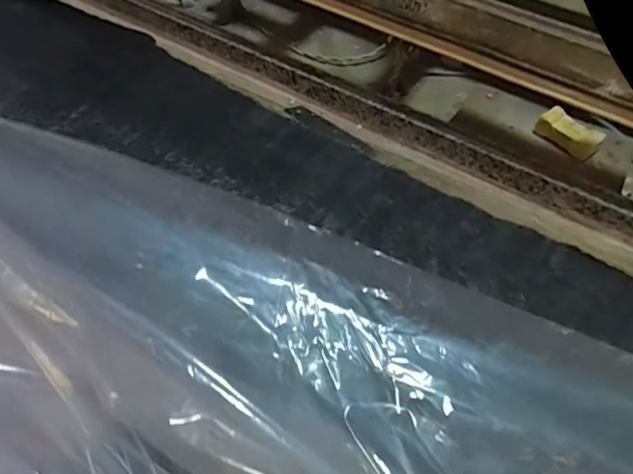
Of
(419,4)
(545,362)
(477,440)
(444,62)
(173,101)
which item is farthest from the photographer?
(444,62)

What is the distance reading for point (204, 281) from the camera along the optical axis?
0.33 metres

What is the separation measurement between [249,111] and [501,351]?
29.3cm

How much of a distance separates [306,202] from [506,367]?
0.18 metres

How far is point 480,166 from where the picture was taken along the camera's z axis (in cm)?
40.7

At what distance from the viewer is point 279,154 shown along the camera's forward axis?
16.70 inches

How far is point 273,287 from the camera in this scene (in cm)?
32.3

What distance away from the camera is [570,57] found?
1.055ft

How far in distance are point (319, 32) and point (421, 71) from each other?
12.3cm

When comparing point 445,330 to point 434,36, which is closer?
point 445,330

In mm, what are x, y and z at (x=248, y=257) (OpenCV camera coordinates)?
(-46, 14, 329)

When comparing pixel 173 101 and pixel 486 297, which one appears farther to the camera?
pixel 173 101

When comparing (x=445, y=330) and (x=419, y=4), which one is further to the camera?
(x=419, y=4)

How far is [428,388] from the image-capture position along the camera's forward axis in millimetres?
302

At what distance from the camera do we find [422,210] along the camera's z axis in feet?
1.29

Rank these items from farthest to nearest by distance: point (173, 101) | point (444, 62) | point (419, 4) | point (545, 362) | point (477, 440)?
point (444, 62), point (173, 101), point (419, 4), point (545, 362), point (477, 440)

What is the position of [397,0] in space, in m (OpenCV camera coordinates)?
(0.060, -0.175, 0.362)

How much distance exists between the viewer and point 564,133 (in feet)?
1.30

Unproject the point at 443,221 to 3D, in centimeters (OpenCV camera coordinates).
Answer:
(10.0, -1.2, 38.5)

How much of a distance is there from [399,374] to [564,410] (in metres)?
0.10

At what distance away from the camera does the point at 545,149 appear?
0.41 meters

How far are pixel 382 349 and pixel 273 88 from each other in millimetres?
273

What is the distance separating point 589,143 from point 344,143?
0.643 ft
